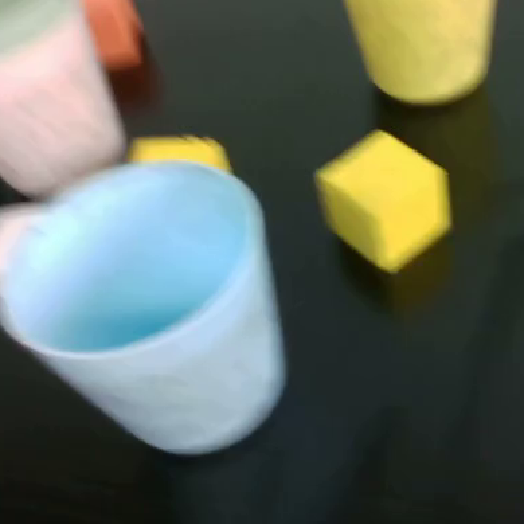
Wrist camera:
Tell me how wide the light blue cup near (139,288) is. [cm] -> ~9.6 centimetres
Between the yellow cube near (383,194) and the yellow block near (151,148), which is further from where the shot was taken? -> the yellow block
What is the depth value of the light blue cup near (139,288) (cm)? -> ~28.1 centimetres
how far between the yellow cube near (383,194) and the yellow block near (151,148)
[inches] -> ~4.5 inches
